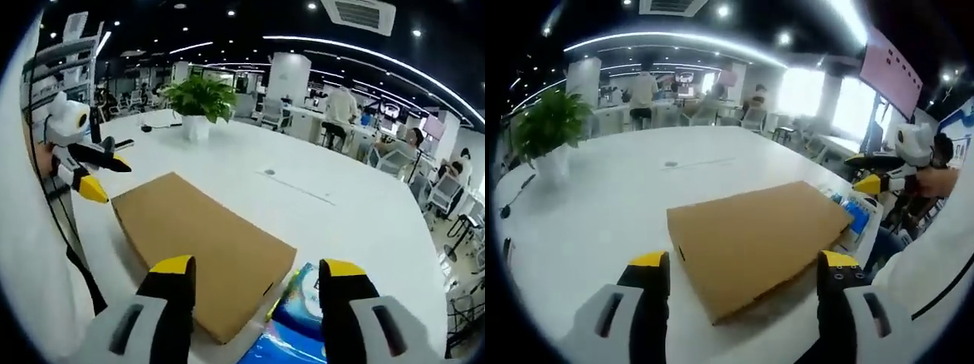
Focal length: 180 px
The blue packet at (302,321) and the potted plant at (200,102) differ in depth, and the closer of them is the blue packet.
From the lens, point (371,136) is about 224 centimetres away.
From the lens, point (322,234) is about 37 centimetres away.
The estimated depth of point (286,188) from the camera is 53 centimetres.
The z-distance from the camera to point (338,182) is 61 centimetres.
Looking through the camera, point (231,73) is about 519 centimetres away.
The z-distance from the camera to point (297,64) is 420 centimetres.
